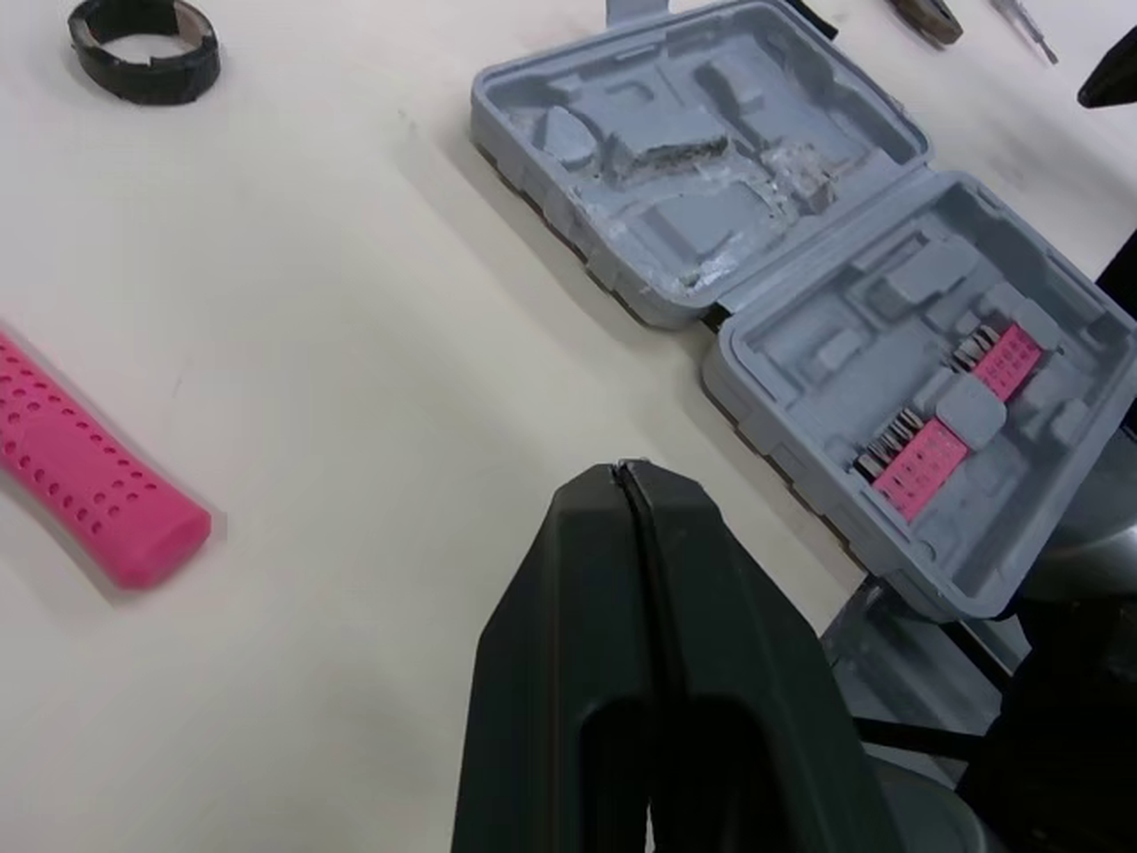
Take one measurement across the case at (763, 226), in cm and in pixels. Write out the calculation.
Physical span: about 24.3 cm
Edges: (567, 46), (1064, 503)
Span in the image = sqrt((1064 - 567)^2 + (503 - 46)^2) = 675 px
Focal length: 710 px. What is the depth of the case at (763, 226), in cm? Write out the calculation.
Depth = focal length * physical span / span in the image = 710 * 24.3 / 675 = 25.6 cm
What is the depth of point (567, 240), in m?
0.25
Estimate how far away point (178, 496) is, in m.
0.16
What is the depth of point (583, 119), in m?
0.27
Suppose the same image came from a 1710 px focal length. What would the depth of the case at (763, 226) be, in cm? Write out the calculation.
Depth = focal length * physical span / span in the image = 1710 * 24.3 / 675 = 61.6 cm
